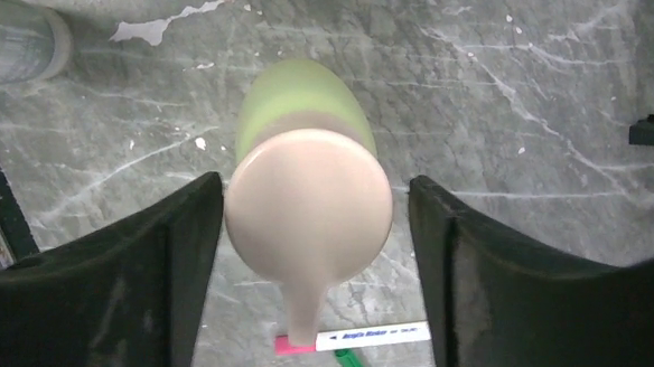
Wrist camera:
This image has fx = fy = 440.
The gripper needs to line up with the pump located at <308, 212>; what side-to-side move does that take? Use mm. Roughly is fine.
4 mm left.
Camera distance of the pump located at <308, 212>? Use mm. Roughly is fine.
122 mm.
